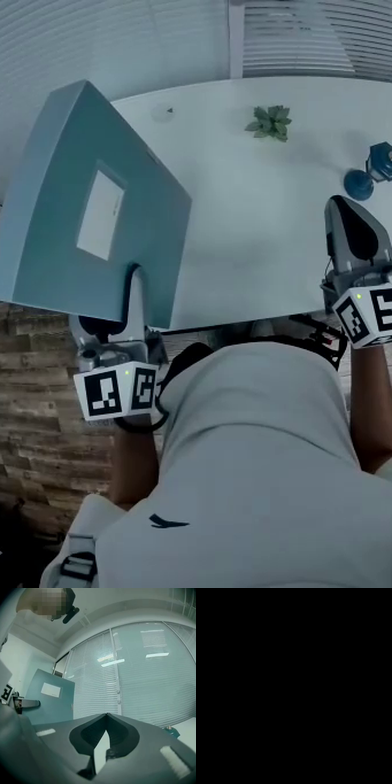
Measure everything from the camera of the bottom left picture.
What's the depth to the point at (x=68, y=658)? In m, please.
1.226

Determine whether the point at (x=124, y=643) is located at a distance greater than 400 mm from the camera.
Yes.

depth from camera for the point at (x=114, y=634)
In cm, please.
71.1

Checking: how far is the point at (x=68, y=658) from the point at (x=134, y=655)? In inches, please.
52.4

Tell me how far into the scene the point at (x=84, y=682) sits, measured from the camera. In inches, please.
30.9

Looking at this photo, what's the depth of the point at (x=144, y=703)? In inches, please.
15.1

